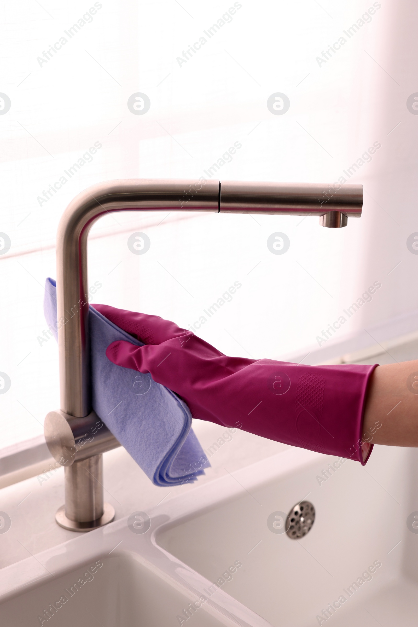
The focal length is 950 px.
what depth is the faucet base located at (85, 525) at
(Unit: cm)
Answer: 88.6
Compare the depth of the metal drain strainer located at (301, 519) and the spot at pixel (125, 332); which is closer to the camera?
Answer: spot at pixel (125, 332)
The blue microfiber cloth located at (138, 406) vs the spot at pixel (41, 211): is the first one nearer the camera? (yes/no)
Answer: yes
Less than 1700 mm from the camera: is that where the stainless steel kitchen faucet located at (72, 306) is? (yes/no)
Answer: yes
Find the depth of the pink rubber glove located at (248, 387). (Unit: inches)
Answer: 29.0
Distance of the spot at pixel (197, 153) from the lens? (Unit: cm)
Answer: 106.8
